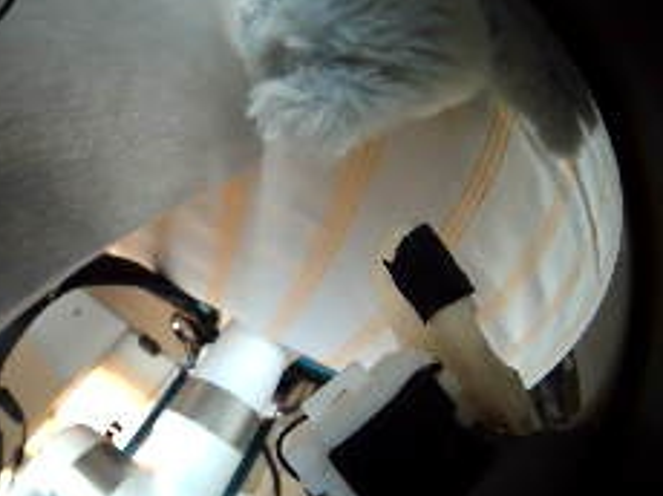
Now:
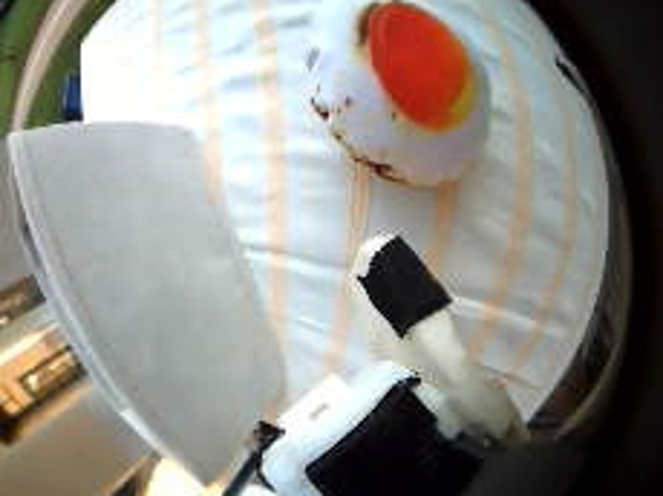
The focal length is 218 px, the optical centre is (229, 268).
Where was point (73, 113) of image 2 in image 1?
out of view
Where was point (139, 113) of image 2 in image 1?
out of view
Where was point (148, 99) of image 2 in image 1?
out of view
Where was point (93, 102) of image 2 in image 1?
out of view
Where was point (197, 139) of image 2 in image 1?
out of view
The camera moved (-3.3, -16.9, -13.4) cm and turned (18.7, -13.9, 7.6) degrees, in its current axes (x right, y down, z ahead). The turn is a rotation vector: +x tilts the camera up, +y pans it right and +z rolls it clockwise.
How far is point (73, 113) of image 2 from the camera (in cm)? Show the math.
Same point in image 1: out of view, so can't triangulate
Depth by eye ≈ 79.7 cm
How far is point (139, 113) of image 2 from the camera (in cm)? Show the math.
Same point in image 1: out of view, so can't triangulate
Depth by eye ≈ 22.7 cm
